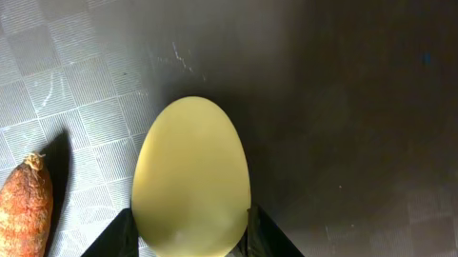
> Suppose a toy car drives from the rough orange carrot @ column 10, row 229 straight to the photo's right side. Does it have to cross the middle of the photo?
Yes.
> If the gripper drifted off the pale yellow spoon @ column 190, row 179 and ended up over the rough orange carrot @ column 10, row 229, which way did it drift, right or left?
Left.
